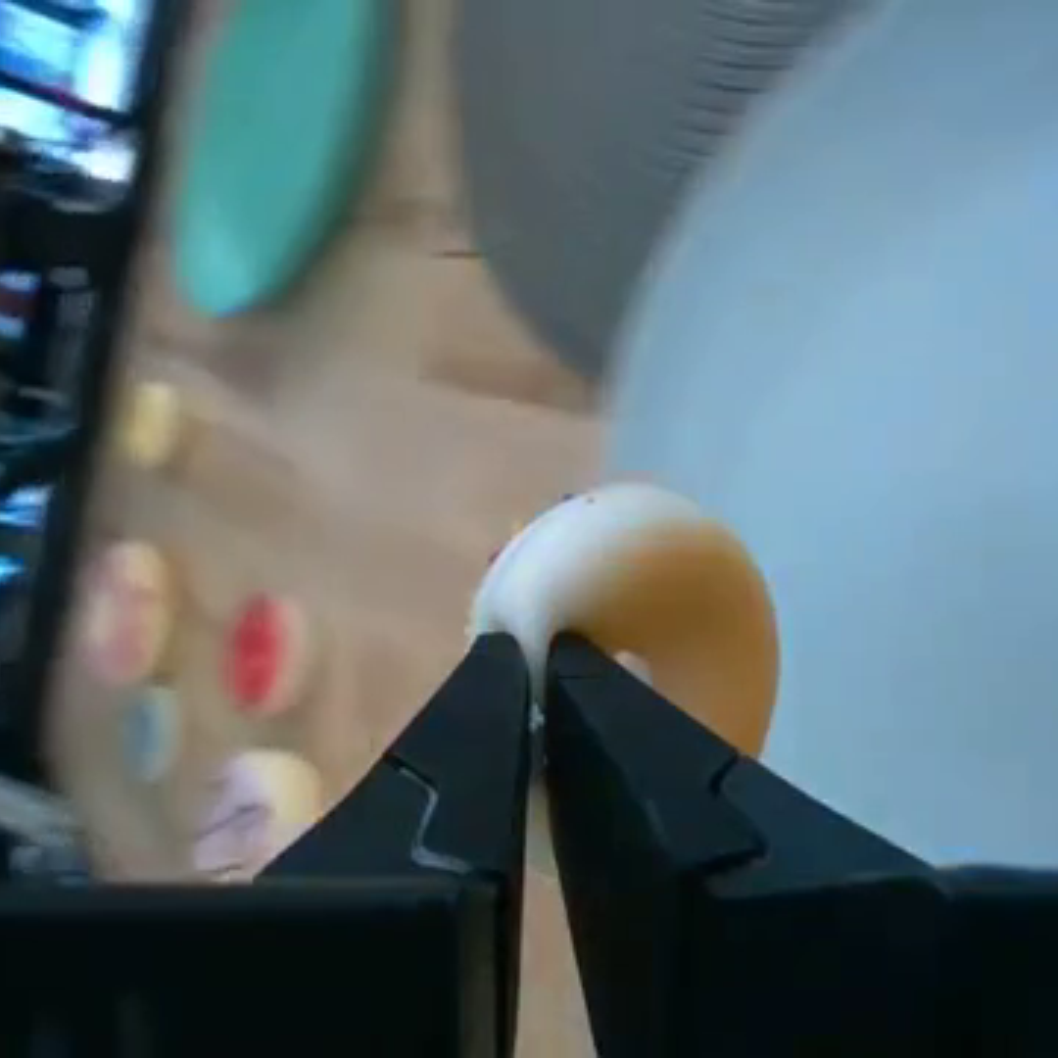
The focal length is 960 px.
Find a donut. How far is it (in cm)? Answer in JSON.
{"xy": [271, 642], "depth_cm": 40.1}
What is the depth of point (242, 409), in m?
0.46
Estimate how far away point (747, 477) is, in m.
0.21
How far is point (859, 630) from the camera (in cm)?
18.7
